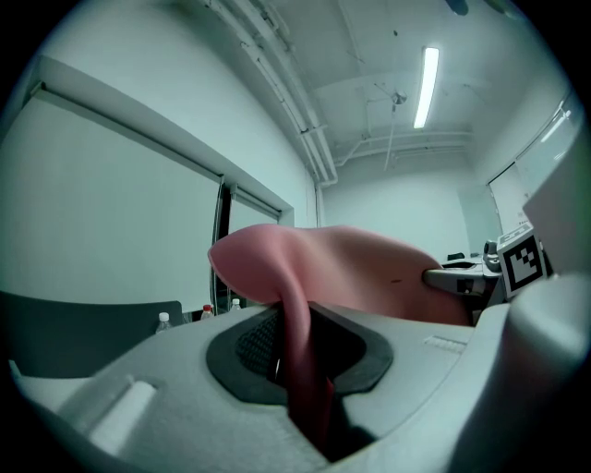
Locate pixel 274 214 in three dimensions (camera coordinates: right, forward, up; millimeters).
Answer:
(-236, 1568, 211)

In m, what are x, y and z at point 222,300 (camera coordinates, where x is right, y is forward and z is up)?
(-0.489, 0.817, -0.451)

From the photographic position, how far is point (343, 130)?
235.3 centimetres

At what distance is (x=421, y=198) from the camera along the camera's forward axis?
7.452 ft

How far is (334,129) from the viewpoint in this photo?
92.06 inches

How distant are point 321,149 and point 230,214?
6.160ft

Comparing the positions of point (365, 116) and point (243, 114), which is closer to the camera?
point (243, 114)

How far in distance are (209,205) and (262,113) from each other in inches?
46.75

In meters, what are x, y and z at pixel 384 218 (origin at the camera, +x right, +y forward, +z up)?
(1.764, 2.489, 0.293)

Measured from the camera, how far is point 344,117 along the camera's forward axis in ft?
6.760

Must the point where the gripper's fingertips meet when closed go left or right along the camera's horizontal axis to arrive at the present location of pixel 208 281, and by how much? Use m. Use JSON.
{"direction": "left", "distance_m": 0.521}

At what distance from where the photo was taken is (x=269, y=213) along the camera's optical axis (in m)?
1.482

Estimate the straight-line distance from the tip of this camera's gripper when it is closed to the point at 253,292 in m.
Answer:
0.045

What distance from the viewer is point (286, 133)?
1.713m

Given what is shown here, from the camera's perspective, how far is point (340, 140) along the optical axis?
260.5 cm

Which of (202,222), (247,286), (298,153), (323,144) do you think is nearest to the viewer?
(247,286)

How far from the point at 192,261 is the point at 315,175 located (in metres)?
2.515

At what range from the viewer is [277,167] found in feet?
4.433

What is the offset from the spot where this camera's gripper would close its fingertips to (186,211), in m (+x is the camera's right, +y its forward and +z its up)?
(-0.605, 0.535, 0.175)

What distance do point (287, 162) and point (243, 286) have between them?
1.761 m

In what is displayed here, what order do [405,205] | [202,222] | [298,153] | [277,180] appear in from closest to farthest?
[202,222] < [277,180] < [298,153] < [405,205]

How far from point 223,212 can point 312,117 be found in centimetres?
152.0

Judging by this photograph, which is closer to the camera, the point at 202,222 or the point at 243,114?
the point at 202,222

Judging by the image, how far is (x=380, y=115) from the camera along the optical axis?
1.886m

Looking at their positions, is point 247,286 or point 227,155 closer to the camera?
point 247,286

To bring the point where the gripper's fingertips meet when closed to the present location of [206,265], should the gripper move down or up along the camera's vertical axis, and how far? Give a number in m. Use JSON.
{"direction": "down", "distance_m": 0.136}

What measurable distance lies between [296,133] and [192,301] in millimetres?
2086
